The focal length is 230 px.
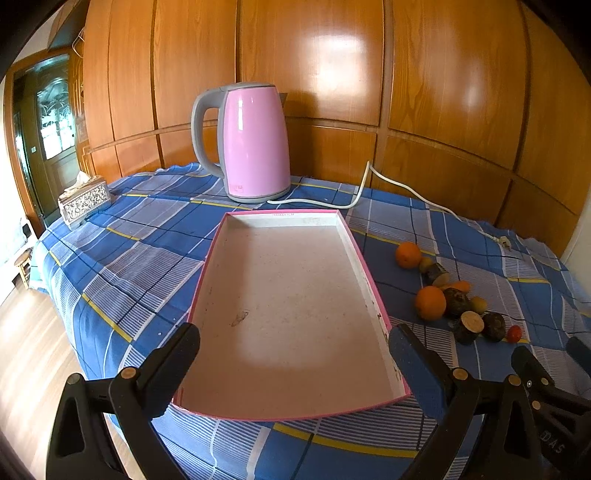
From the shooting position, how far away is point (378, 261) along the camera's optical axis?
309mm

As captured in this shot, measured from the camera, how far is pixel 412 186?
0.484 metres

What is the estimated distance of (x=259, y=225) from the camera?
1.187 ft

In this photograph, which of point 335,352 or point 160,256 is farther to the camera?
point 160,256

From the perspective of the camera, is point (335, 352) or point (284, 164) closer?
point (335, 352)

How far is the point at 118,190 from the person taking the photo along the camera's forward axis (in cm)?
58.9

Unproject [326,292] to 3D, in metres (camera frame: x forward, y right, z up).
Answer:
(0.257, 0.038, -0.040)

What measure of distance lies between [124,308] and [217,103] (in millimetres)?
368

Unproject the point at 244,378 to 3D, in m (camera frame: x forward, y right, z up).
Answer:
(0.176, -0.043, -0.105)

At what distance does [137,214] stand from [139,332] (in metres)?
0.356

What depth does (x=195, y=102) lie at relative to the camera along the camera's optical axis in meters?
0.313

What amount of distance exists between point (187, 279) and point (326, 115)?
0.464m

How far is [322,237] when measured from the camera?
34.0 centimetres

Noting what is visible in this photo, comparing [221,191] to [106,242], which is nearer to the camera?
[106,242]

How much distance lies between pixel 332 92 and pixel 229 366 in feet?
1.821

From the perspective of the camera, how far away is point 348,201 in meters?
0.451

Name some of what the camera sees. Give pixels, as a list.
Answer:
- empty pink tray (364, 259)

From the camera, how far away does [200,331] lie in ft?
0.692
